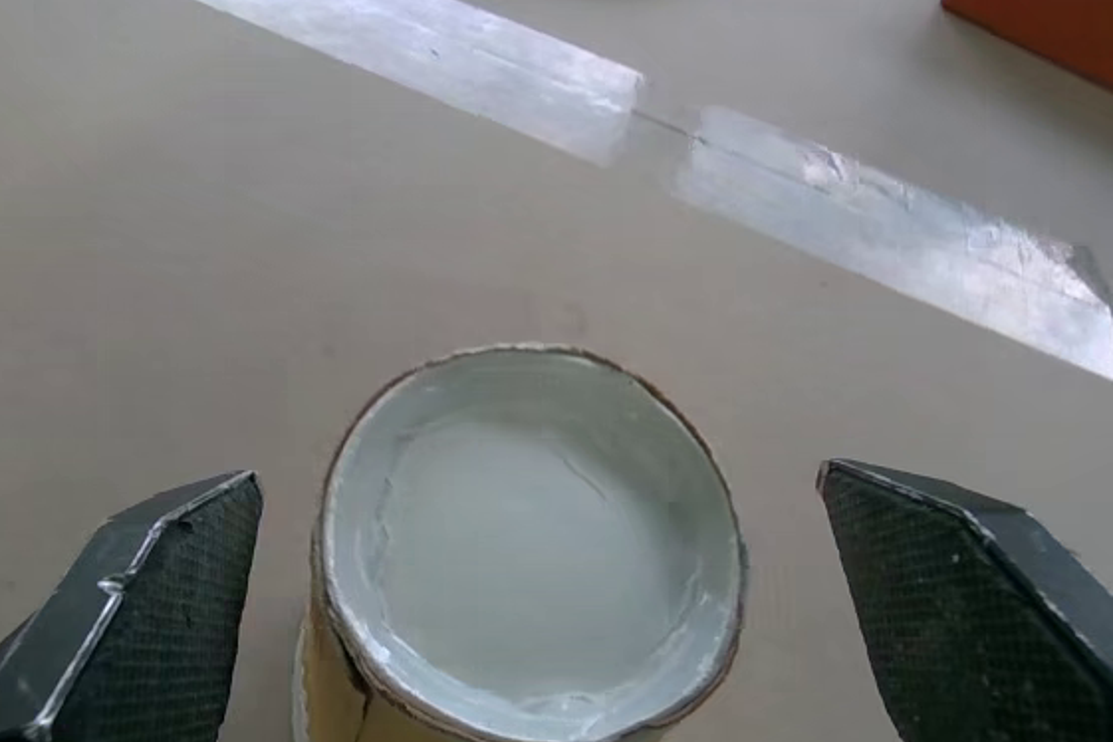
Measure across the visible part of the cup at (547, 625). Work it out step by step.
Real size ≈ 4.8 cm
Opposite edges: (312, 588), (733, 655)
Size in pixels = √((733 - 312)² + (655 - 588)²) = 426 px
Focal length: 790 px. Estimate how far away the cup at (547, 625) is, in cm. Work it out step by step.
Distance from the camera = focal length × real size / size in pixels = 790 × 4.8 / 426 = 8.9 cm
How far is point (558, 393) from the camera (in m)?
0.105
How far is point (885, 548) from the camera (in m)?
0.087
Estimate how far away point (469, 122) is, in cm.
22.7
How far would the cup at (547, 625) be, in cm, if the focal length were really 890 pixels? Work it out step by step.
Distance from the camera = focal length × real size / size in pixels = 890 × 4.8 / 426 = 10.0 cm
